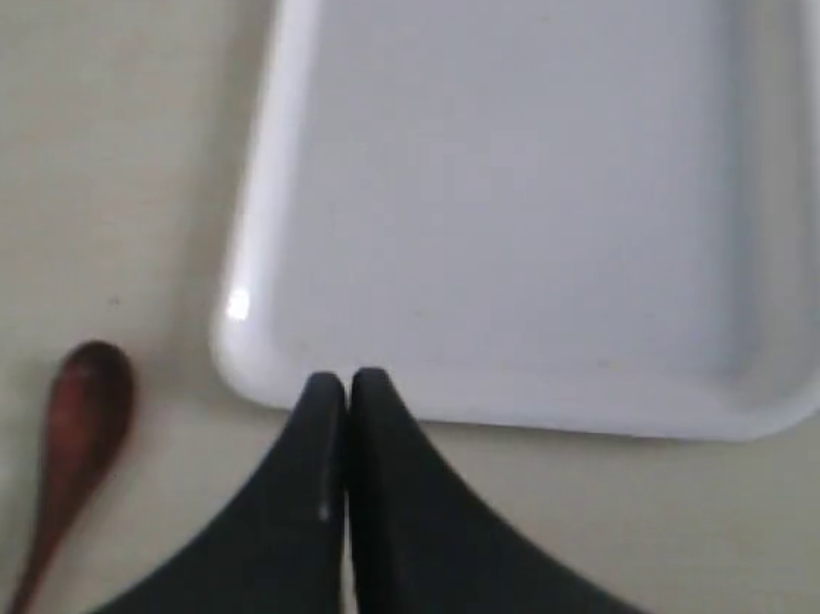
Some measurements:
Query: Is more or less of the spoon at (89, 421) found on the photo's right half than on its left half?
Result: less
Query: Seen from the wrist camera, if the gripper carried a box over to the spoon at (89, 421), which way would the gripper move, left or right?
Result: left
